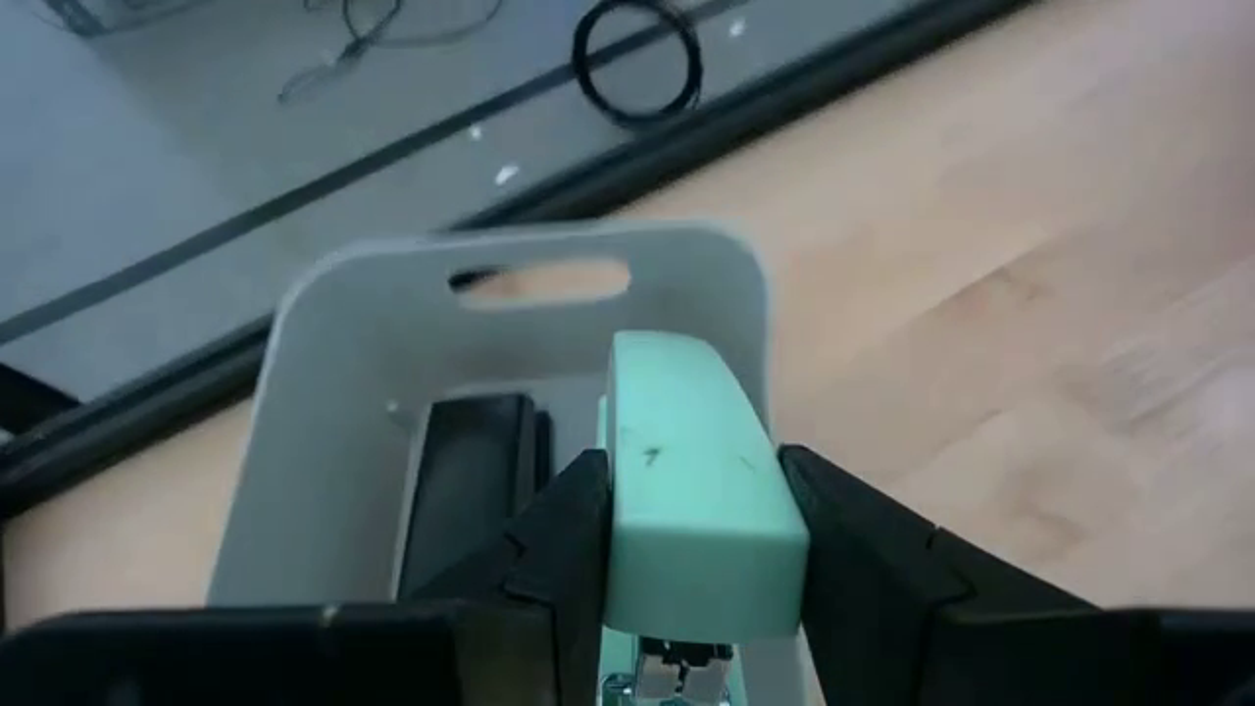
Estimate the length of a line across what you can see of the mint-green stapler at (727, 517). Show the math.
Real size ≈ 2.7 cm
Opposite edges: (613, 519), (801, 517)
Apparent size = √((801 - 613)² + (519 - 517)²) = 188 px
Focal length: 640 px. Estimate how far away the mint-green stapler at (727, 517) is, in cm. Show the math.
Depth = focal length · real size / apparent size = 640 · 2.7 / 188 = 9.2 cm
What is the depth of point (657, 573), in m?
0.084
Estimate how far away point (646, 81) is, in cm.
148.3
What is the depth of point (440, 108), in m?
1.613
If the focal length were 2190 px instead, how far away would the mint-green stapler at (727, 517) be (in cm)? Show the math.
Depth = focal length · real size / apparent size = 2190 · 2.7 / 188 = 31.5 cm
